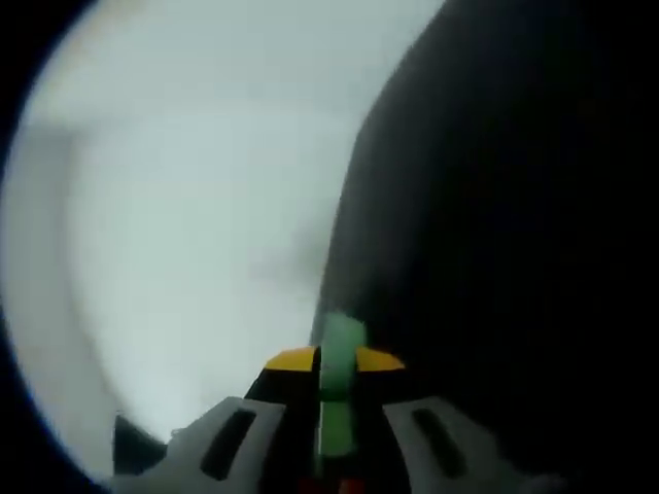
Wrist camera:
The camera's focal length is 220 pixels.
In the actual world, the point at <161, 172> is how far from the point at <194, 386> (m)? 0.973 m.
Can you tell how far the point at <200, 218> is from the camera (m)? 0.617 m.
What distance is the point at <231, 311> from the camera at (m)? 0.685 m.
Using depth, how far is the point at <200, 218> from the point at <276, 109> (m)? 0.417 m.
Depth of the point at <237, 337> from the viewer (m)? 0.706 m.
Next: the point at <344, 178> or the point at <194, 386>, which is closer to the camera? The point at <344, 178>.
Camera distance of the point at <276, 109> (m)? 0.506 m.
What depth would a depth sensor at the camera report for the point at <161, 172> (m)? 0.568 m.
